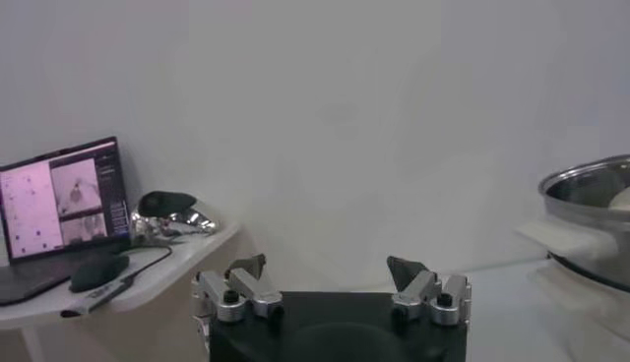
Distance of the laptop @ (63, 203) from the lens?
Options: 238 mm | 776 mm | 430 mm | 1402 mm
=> 776 mm
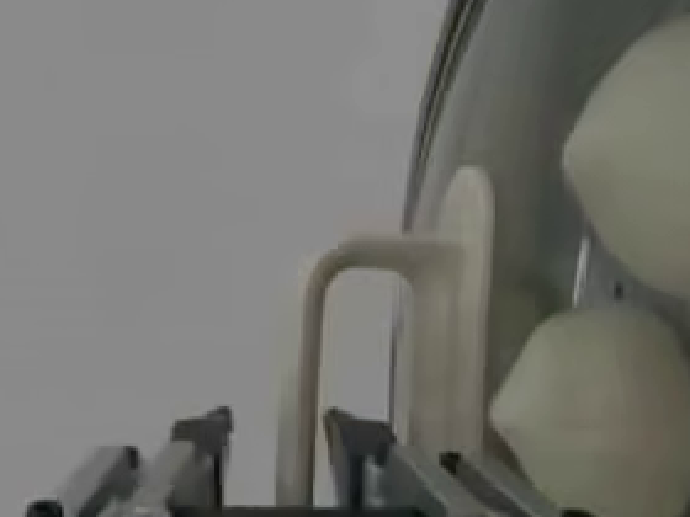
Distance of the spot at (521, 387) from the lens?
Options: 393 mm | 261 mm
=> 261 mm
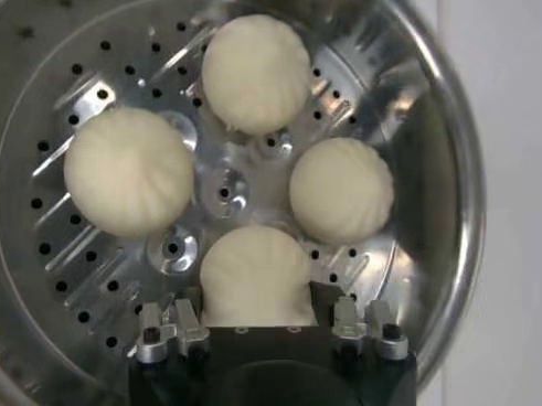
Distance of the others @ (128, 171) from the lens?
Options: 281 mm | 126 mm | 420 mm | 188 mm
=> 188 mm
